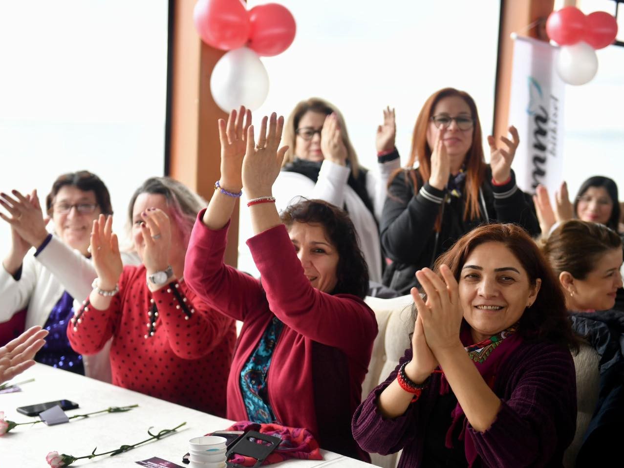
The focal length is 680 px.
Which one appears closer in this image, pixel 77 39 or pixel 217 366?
pixel 217 366

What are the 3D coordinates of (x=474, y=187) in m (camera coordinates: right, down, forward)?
(0.68, -0.19, 2.86)

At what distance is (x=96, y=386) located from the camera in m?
2.13

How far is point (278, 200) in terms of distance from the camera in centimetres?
320

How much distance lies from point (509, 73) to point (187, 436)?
501cm

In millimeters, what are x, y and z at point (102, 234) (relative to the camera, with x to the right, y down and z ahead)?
(-684, 2, 2233)

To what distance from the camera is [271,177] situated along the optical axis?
1.74m

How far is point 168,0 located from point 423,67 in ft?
7.35

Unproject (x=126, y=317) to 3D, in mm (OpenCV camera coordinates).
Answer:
(-615, 278, 2274)

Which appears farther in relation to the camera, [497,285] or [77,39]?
[77,39]

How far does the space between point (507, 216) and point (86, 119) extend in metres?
2.32

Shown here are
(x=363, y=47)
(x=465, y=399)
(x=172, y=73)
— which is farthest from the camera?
(x=363, y=47)

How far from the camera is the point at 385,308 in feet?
7.33

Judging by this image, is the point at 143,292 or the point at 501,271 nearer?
the point at 501,271

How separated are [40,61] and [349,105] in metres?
2.17

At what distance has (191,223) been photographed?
7.71 feet

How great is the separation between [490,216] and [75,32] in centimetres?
237

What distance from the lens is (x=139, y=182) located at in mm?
3989

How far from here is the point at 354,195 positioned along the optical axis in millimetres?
3255

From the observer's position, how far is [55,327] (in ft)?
8.49

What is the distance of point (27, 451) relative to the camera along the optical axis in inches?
61.7

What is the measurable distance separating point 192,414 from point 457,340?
0.84 meters

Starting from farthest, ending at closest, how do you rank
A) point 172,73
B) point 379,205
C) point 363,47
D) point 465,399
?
point 363,47, point 172,73, point 379,205, point 465,399
